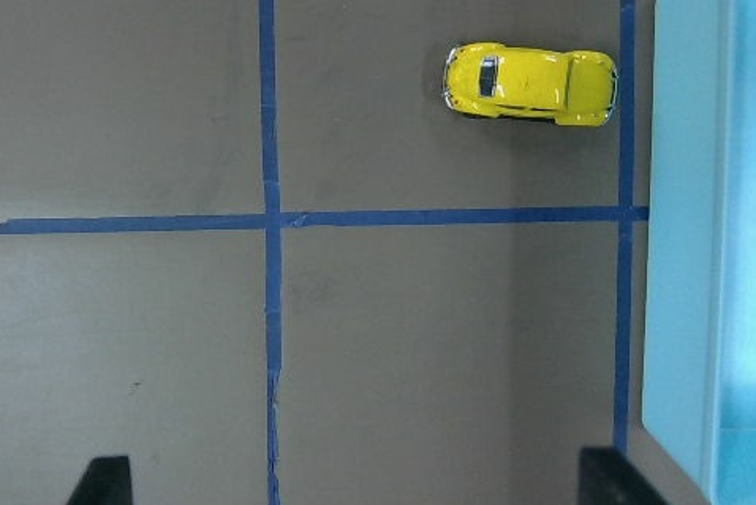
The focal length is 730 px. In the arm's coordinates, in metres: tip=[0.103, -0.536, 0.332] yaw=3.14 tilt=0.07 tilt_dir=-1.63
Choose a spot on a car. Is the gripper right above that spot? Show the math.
Car: pixel (494, 79)
Spot straight below the gripper: (314, 279)
Error right in the picture ≈ 0.112 m
Error up in the picture ≈ 0.127 m
Picture right, in the arm's axes = (cos(yaw), sin(yaw)) = (cos(3.14), sin(3.14)) = (-1.000, 0.002)
Picture up, in the arm's axes = (-sin(yaw), cos(yaw)) = (-0.002, -1.000)
Move = error right * picture right + error up * picture up = 0.112 * (-1.000, 0.002) + 0.127 * (-0.002, -1.000) = (-0.112, -0.127) m
New position = tip + move = (0.103, -0.536) + (-0.112, -0.127) = (-0.009, -0.663) m
Distance to move = sqrt((-0.112)^2 + (-0.127)^2) = 0.169 m
Lined up (within 0.02 m)? 0.169 >= 0.02, so no
